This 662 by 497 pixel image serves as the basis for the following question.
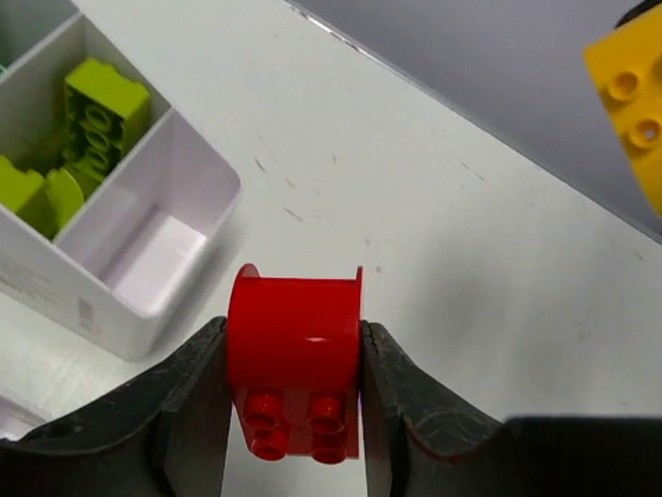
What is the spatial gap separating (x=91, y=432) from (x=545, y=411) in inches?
14.46

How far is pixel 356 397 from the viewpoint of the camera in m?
0.134

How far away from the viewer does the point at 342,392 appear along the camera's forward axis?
0.131 m

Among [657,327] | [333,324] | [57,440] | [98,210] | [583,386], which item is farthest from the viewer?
[657,327]

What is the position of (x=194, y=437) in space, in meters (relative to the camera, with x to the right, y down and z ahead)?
(-0.024, 0.033, 0.094)

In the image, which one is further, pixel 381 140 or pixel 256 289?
pixel 381 140

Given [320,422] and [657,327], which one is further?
[657,327]

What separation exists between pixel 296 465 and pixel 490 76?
15.23 inches

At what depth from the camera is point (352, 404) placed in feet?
0.444

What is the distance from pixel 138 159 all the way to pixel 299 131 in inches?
7.04

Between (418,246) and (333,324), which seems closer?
(333,324)

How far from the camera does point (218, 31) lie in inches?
16.90

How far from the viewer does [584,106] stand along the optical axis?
50.1cm

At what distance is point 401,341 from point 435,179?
148mm

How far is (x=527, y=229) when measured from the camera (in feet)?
1.500

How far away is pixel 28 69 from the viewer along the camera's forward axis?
0.223 meters

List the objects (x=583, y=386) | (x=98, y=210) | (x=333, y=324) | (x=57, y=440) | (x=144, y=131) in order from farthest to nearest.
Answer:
(x=583, y=386)
(x=144, y=131)
(x=98, y=210)
(x=333, y=324)
(x=57, y=440)

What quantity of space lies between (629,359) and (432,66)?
1.012 ft

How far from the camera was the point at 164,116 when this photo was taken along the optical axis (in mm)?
258

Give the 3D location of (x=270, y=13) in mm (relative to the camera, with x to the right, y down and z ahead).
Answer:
(-51, -196, 462)

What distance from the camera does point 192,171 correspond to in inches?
11.64

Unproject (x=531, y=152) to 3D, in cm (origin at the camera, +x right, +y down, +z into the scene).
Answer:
(18.9, -9.0, 52.6)

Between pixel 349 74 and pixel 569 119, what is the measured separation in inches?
8.31
